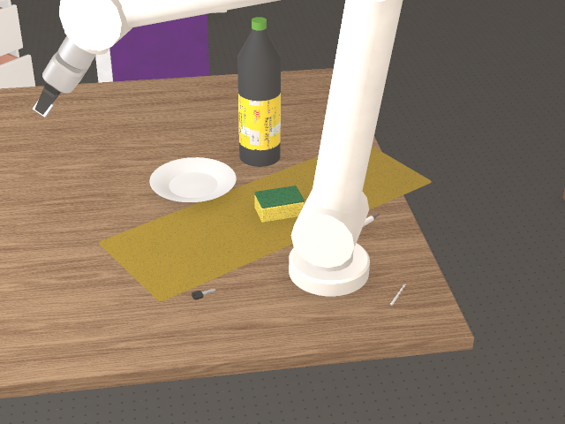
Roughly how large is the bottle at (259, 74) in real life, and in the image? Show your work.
Actual size ≈ 31.7 cm
Edges: (259, 17), (259, 166)
Apparent size = 166 - 17 = 149 px
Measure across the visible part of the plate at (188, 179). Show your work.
Actual size ≈ 17.3 cm
Edges: (150, 179), (235, 179)
Apparent size = 235 - 150 = 85 px
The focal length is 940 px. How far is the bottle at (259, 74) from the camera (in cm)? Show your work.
Distance = focal length · actual size / apparent size = 940 · 31.7 / 149 = 200.0 cm
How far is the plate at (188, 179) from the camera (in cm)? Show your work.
Distance = focal length · actual size / apparent size = 940 · 17.3 / 85 = 191.3 cm
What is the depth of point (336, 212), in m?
1.559
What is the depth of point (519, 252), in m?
2.947
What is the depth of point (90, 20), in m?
1.505
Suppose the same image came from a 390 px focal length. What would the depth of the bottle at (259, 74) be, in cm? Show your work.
Distance = focal length · actual size / apparent size = 390 · 31.7 / 149 = 83.0 cm
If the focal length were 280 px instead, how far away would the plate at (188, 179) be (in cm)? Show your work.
Distance = focal length · actual size / apparent size = 280 · 17.3 / 85 = 57.0 cm
